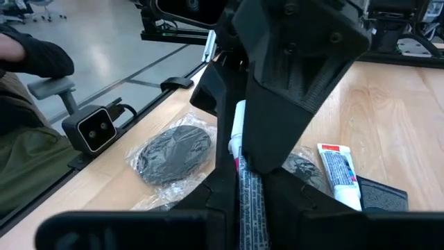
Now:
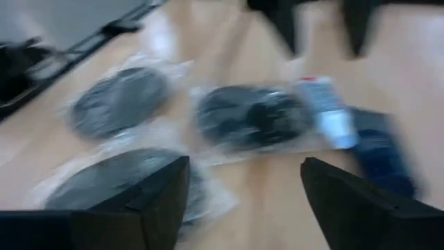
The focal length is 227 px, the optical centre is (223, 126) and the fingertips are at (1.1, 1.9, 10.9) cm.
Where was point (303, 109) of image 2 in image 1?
[322, 178]
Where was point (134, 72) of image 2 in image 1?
[185, 131]
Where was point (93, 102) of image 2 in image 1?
[153, 154]
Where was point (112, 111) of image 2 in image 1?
[167, 164]
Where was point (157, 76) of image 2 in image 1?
[203, 136]
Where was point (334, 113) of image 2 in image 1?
[346, 187]
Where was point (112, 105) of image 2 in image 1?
[167, 158]
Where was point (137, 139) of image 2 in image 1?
[184, 190]
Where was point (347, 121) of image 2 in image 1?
[355, 197]
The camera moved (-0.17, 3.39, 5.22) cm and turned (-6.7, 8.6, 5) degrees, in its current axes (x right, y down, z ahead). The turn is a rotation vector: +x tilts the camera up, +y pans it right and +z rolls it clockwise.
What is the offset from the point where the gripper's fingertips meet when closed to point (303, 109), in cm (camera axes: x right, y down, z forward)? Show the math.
Same point in image 1: (322, 178)
Lens distortion: small
Corrected for the turn = (322, 178) rotated by (6.7, -8.6, -5) degrees = (285, 142)
Shift in y = 142 − 109 = 33 px
Pixels from centre = 142 − 126 = 16 px
Depth = (focal length × move down − pixels from centre × move ahead) ÷ shift = (227 × 3.39 − 16 × 5.22) ÷ 33 = (769.53 − 83.52) ÷ 33 = 686.01 ÷ 33 = 20.8 cm
Right of the camera = (x − centre x) × depth ÷ focal length = (303 − 223) × 20.8 ÷ 227 = 7.3 cm
Down from the camera = (y − centre y) × depth ÷ focal length = (109 − 126) × 20.8 ÷ 227 = -1.6 cm
From the fingertips = (right, down, depth) − fingertips = (7.3, -1.6, 20.8) − (1.1, 1.9, 10.9) = (6.2, -3.5, 9.9) cm
Between the fingers? no
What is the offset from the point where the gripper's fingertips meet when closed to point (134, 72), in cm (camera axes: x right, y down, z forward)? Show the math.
Same point in image 1: (185, 131)
Lens distortion: small
Corrected for the turn = (185, 131) rotated by (6.7, -8.6, -5) degrees = (148, 109)
Shift in y = 109 − 72 = 37 px
Pixels from centre = 109 − 126 = -17 px
Depth = (focal length × move down − pixels from centre × move ahead) ÷ shift = (227 × 3.39 − (-17) × 5.22) ÷ 37 = (769.53 − (-88.74)) ÷ 37 = 858.27 ÷ 37 = 23.2 cm
Right of the camera = (x − centre x) × depth ÷ focal length = (134 − 223) × 23.2 ÷ 227 = -9.1 cm
Down from the camera = (y − centre y) × depth ÷ focal length = (72 − 126) × 23.2 ÷ 227 = -5.5 cm
From the fingertips = (right, down, depth) − fingertips = (-9.1, -5.5, 23.2) − (1.1, 1.9, 10.9) = (-10.2, -7.4, 12.3) cm
Between the fingers? no
